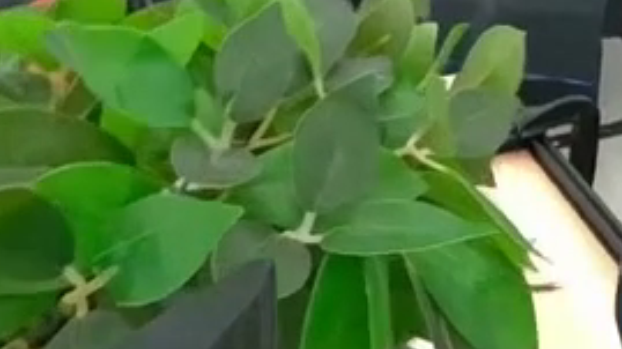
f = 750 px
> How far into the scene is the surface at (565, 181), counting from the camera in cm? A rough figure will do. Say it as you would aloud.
seventy-four centimetres
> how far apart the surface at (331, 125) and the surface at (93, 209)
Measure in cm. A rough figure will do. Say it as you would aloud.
five centimetres
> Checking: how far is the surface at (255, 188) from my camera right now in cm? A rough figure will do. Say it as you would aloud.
sixteen centimetres
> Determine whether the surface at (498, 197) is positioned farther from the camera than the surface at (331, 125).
yes
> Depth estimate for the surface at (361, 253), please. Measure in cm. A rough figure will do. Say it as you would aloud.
fifteen centimetres
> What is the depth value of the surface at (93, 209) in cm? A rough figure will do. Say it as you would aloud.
sixteen centimetres
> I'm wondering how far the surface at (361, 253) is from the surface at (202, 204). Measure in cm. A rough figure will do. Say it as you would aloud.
three centimetres
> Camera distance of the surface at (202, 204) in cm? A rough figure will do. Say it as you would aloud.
fifteen centimetres
